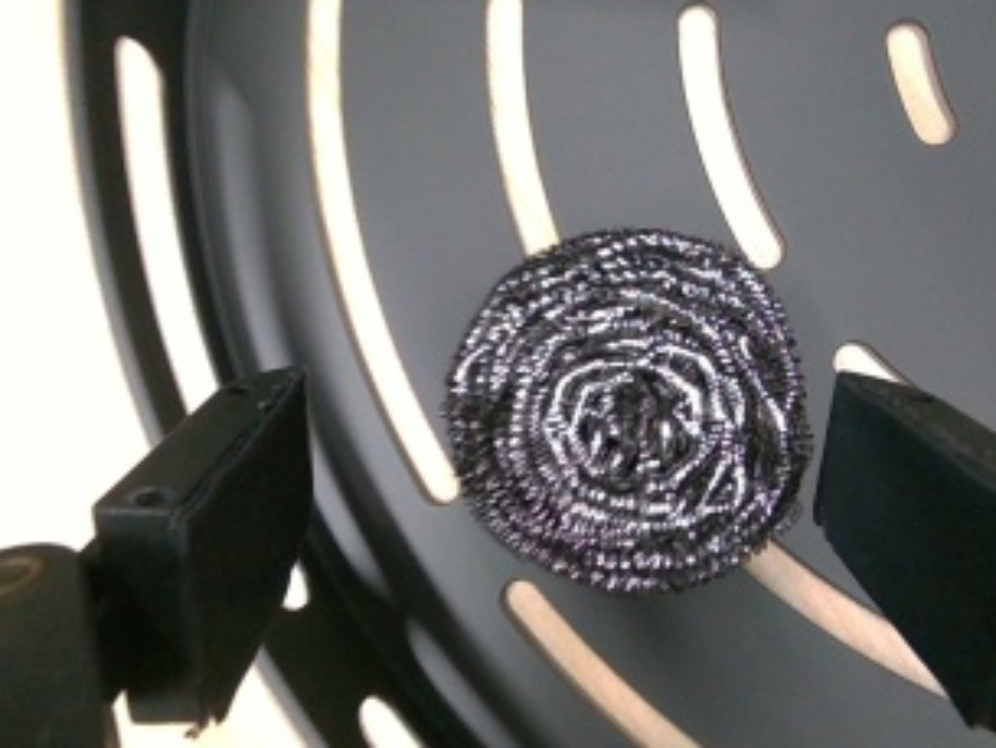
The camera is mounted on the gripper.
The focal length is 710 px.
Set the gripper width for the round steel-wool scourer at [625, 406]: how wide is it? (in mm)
53 millimeters
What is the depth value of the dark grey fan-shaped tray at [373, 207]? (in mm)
151 millimeters
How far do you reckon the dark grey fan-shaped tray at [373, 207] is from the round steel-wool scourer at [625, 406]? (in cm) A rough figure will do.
8 centimeters
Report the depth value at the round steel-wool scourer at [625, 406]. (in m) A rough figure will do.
0.10 meters
